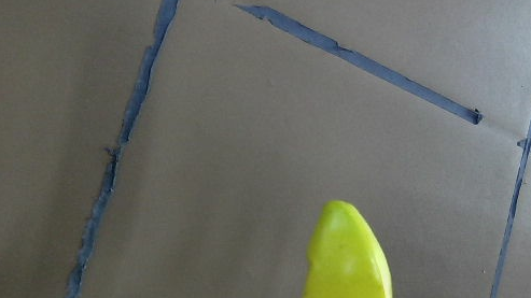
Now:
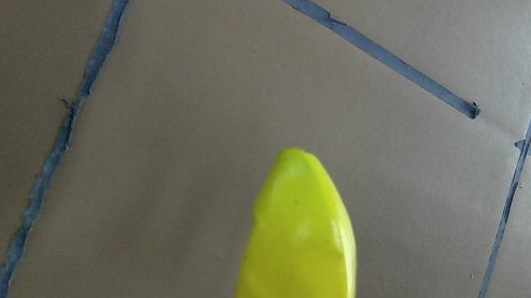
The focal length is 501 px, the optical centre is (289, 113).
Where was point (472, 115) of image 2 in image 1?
[475, 121]
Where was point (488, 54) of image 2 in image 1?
[487, 62]
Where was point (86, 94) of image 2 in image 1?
[126, 141]
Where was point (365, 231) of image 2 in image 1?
[382, 239]
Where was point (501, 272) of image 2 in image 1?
[511, 265]
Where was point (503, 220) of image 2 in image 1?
[510, 215]
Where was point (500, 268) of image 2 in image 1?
[510, 261]
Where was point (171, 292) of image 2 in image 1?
out of view
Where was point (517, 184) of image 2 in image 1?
[522, 181]
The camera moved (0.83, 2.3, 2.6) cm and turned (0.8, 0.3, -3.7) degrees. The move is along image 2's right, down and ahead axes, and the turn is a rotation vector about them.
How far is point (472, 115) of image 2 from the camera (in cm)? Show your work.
In image 1: (475, 121)
Lens distortion: small
With the camera's turn undone = (475, 121) rotated by (-0.8, -0.3, 3.7) degrees = (471, 140)
Parallax in y = 140 - 115 = 25 px
Pixels from centre = 140 - 113 = 27 px
Depth = (focal length · move down - pixels from centre · move ahead) / parallax = (501 · 2.3 - 27 · 2.6) / 25 = (1152.3 - 70.2) / 25 = 1082.1 / 25 = 43.3 cm
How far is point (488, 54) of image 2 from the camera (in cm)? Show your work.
In image 1: (487, 62)
Lens distortion: small
With the camera's turn undone = (487, 62) rotated by (-0.8, -0.3, 3.7) degrees = (486, 82)
Parallax in y = 82 - 54 = 28 px
Pixels from centre = 82 - 113 = -31 px
Depth = (focal length · move down - pixels from centre · move ahead) / parallax = (501 · 2.3 - (-31) · 2.6) / 28 = (1152.3 - (-80.6)) / 28 = 1232.9 / 28 = 44.0 cm
